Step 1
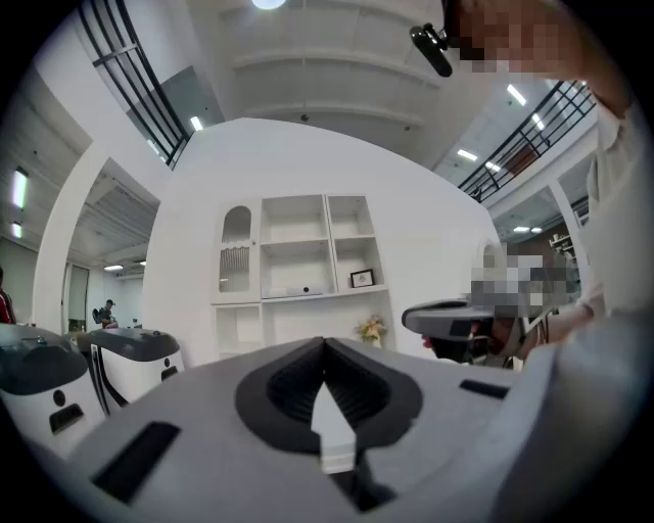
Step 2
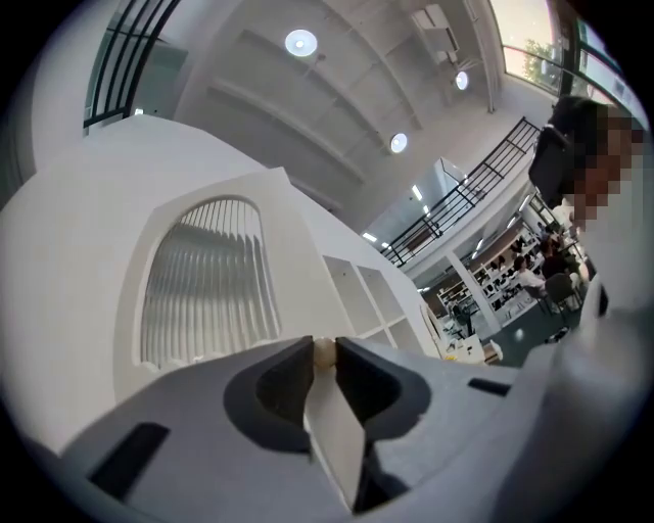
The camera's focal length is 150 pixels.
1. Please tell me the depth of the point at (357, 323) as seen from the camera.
62.1 cm.
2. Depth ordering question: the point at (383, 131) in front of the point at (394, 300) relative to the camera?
No.
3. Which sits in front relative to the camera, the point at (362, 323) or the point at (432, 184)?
The point at (362, 323).
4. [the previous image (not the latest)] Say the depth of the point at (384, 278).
84.1 cm.
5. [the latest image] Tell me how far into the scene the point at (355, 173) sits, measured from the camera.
499.3 cm.
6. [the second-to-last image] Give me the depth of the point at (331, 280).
86.5 cm.
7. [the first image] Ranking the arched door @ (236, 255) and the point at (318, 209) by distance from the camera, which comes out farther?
The point at (318, 209).
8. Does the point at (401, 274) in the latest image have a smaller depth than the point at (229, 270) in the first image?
No.
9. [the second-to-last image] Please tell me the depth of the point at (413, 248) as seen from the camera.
118.0 cm.
